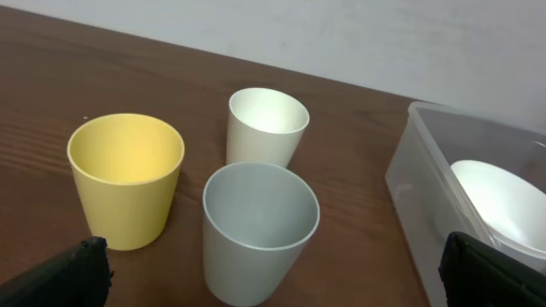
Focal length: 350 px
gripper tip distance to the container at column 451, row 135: 34.9 centimetres
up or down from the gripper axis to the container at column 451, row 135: down
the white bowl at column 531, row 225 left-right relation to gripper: right
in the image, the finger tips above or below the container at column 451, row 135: below
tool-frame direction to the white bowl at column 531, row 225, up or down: down
